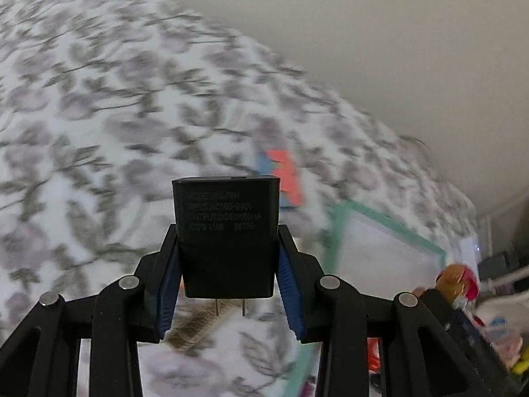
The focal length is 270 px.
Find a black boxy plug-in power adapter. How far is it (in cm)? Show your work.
Position in the image: (225, 218)
Endpoints: (178, 238), (277, 236)
Size in pixels = √((277 - 178)² + (238 - 236)²) = 99 px
Physical size ≈ 3.9 cm
Depth = focal length × physical size / size in pixels = 270 × 3.9 / 99 = 10.6 cm
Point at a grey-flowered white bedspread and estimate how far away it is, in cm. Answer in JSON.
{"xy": [34, 135], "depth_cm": 25.7}
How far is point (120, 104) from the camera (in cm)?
31.1
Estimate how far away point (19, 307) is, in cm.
17.0
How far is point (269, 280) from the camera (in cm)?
10.4
